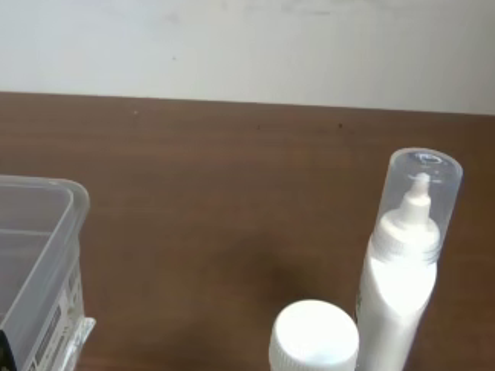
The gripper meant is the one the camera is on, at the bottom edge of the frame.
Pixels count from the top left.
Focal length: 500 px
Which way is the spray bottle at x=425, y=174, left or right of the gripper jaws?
Right
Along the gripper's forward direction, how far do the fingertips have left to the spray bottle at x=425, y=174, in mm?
117 mm
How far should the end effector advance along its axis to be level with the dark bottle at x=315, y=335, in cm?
5.8 cm
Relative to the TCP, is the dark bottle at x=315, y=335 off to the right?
Yep
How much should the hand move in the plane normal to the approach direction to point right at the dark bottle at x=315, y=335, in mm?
Right 21 mm; down 47 mm
